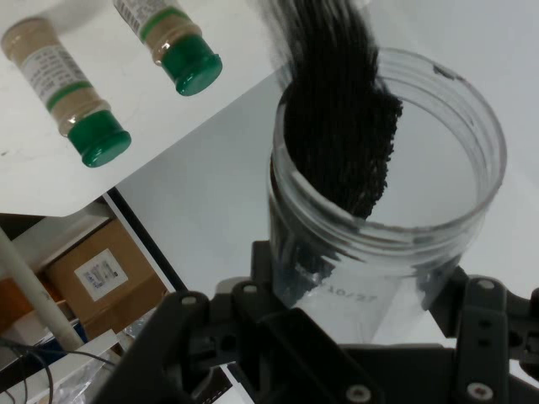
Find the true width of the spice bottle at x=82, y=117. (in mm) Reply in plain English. Something like 32 mm.
